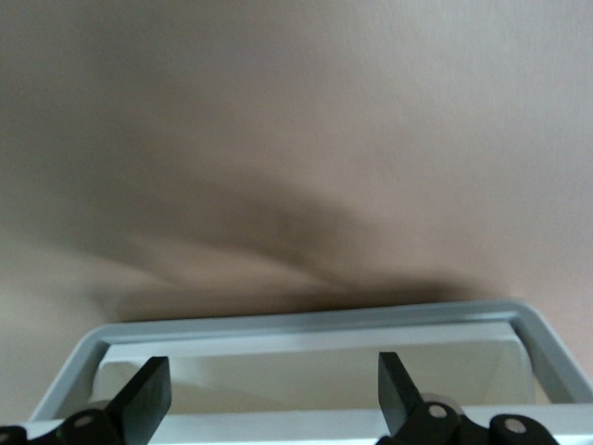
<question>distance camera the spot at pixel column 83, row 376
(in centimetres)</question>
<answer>21.2</answer>
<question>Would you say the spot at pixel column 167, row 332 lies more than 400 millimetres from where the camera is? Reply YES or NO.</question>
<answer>NO</answer>
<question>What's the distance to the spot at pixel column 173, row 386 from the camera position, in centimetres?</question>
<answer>23.3</answer>
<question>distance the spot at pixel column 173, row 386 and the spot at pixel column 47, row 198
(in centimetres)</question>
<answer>13.7</answer>
